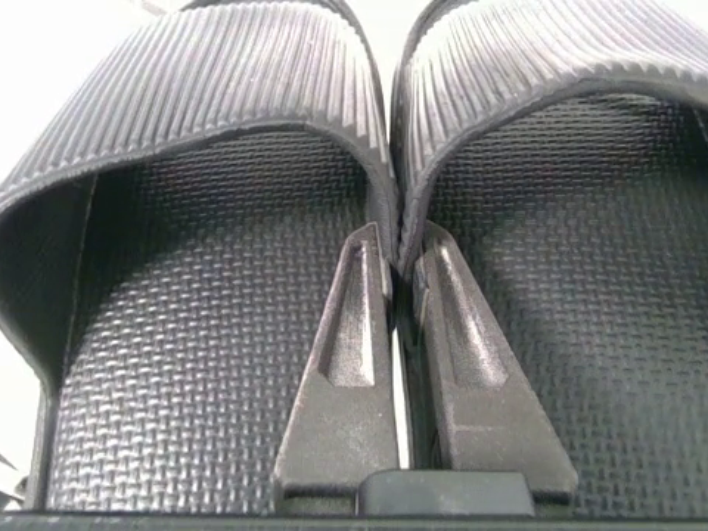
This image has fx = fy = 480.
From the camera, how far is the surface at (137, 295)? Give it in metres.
It's roughly 0.15 metres from the lens.
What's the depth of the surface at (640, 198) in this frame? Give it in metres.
I'd estimate 0.16 metres.
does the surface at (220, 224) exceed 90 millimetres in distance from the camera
Yep.
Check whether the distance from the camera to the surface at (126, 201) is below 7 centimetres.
Nope.
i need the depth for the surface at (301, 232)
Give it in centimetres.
Around 16 centimetres.
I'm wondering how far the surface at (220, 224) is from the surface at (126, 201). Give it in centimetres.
roughly 3 centimetres
